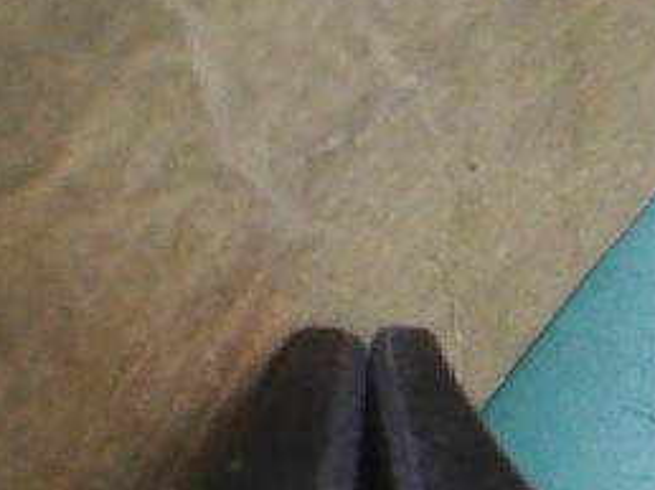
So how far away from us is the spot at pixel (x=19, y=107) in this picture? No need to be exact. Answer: About 77 mm.
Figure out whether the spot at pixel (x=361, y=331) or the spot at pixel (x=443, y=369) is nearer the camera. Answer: I'd say the spot at pixel (x=443, y=369).
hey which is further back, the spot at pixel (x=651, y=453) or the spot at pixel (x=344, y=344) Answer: I'd go with the spot at pixel (x=651, y=453).
